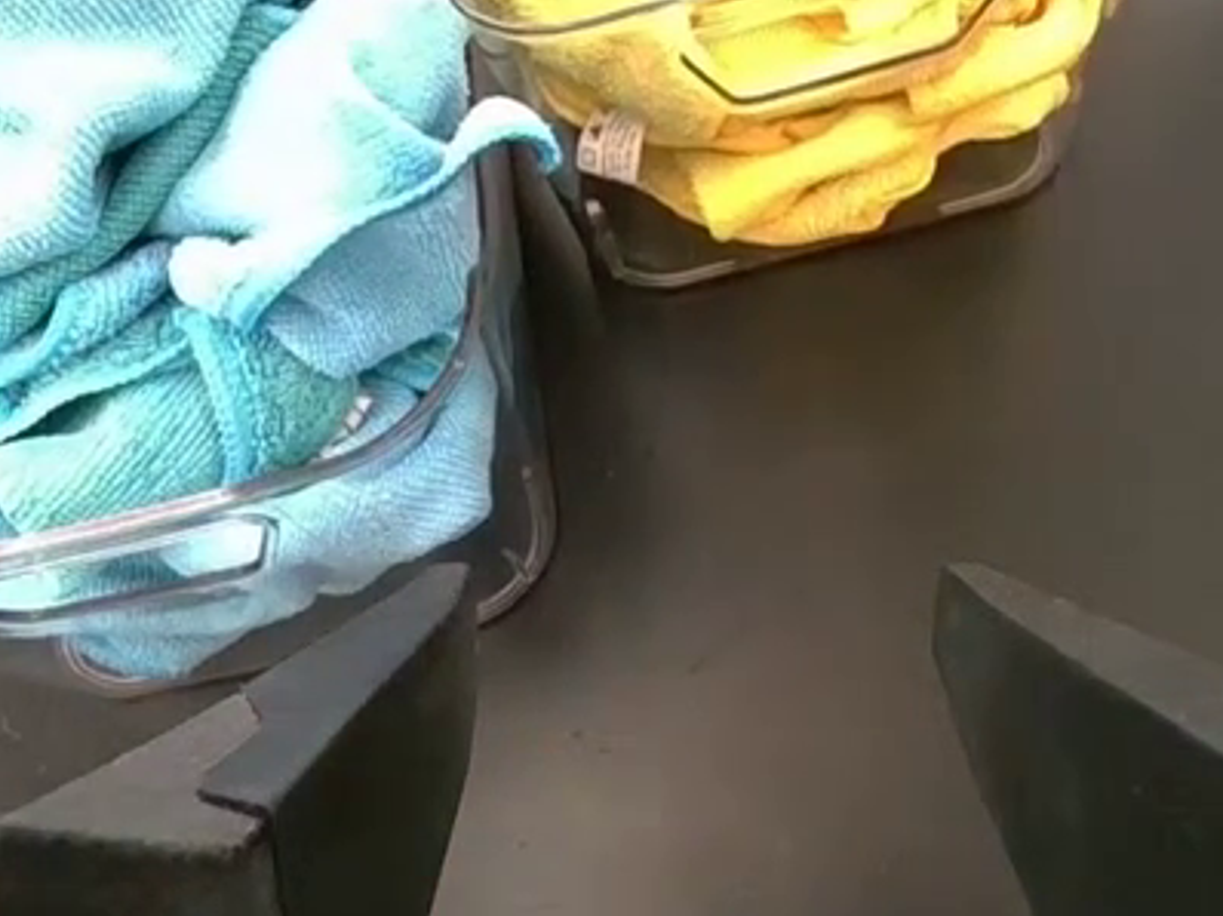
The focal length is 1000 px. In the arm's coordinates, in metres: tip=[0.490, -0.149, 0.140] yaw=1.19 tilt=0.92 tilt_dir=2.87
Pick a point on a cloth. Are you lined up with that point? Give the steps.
Cloth: pixel (791, 170)
Going straight down, the gripper lands at: (758, 862)
Error right in the image ≈ 0.023 m
Error up in the image ≈ 0.160 m
Image right, in the arm's axes = (cos(yaw), sin(yaw)) = (cos(1.19), sin(1.19)) = (0.372, 0.928)
Image up, in the arm's axes = (-sin(yaw), cos(yaw)) = (-0.928, 0.372)
Move = error right × image right + error up × image up = 0.023 × (0.372, 0.928) + 0.160 × (-0.928, 0.372) = (-0.140, 0.081) m
Goal = tip + move = (0.490, -0.149) + (-0.140, 0.081) = (0.350, -0.068) m
Distance to move = √((-0.140)² + 0.081²) = 0.162 m
Lined up (within 0.02 m)? 0.162 ≥ 0.02, so no
